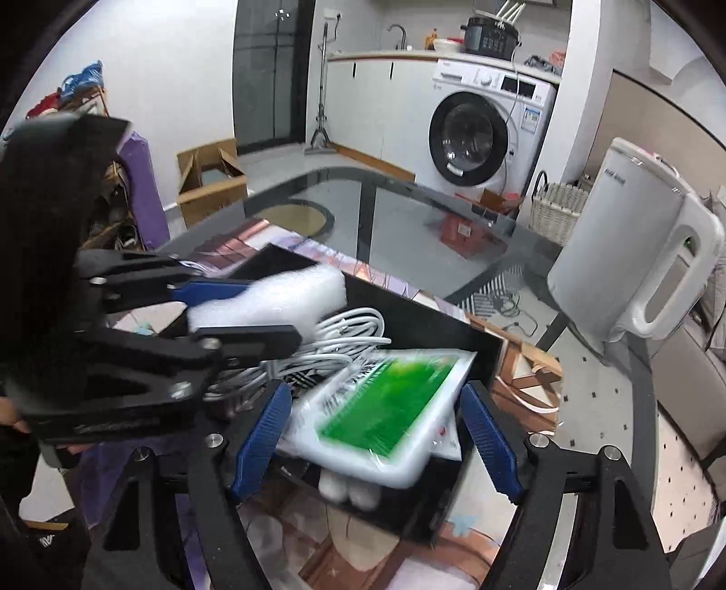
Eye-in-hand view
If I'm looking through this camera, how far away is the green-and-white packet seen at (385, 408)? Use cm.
12.3

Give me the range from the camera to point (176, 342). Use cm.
9.0

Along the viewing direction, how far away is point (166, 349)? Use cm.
8.2

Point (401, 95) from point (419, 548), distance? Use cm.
189.2

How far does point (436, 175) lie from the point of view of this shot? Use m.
1.433

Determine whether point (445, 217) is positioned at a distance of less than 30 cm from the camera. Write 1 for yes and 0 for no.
0

